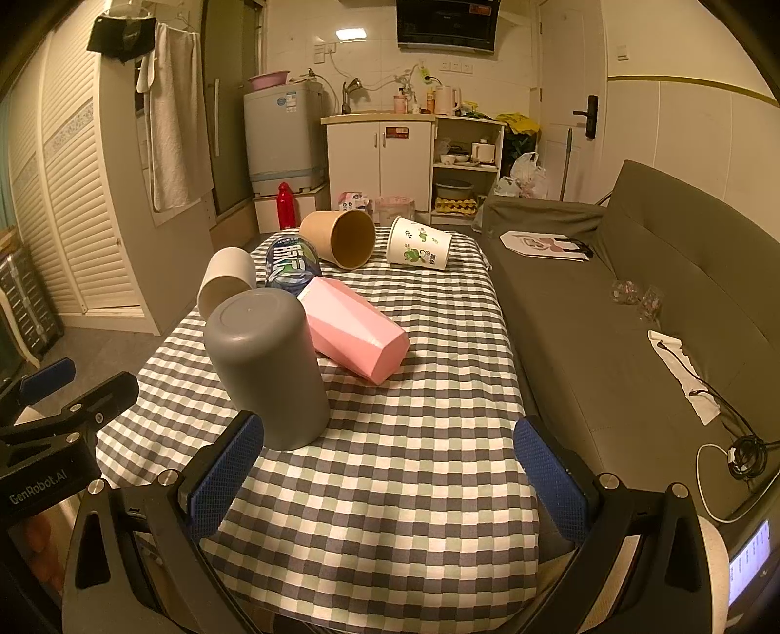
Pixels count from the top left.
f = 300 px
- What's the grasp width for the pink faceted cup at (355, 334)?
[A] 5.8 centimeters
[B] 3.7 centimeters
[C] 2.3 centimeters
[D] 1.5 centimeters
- [A] 5.8 centimeters
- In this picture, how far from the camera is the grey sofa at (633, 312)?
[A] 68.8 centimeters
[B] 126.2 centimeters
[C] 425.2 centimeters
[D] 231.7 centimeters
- [A] 68.8 centimeters
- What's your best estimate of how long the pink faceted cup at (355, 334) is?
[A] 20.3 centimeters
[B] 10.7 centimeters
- [B] 10.7 centimeters
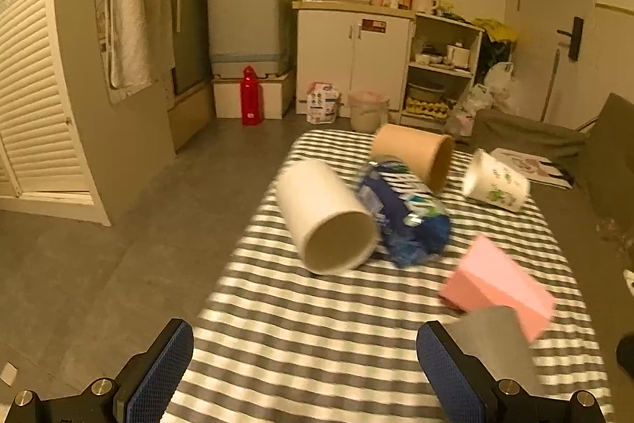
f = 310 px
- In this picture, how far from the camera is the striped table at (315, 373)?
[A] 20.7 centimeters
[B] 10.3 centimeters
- [A] 20.7 centimeters
